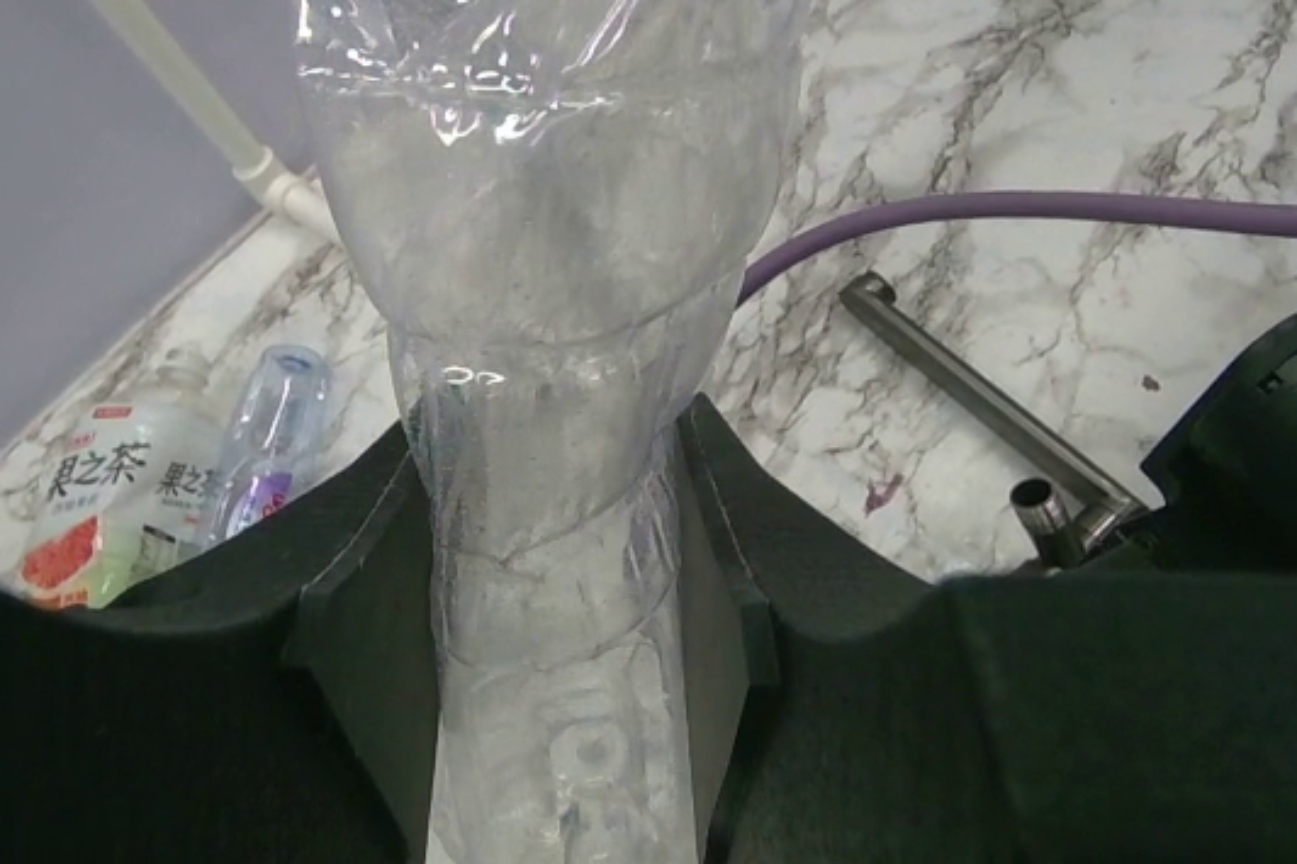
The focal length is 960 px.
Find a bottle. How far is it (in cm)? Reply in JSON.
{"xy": [125, 490], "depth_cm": 53.4}
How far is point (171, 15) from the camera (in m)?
0.642
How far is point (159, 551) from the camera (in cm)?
53.5
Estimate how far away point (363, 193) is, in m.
0.108
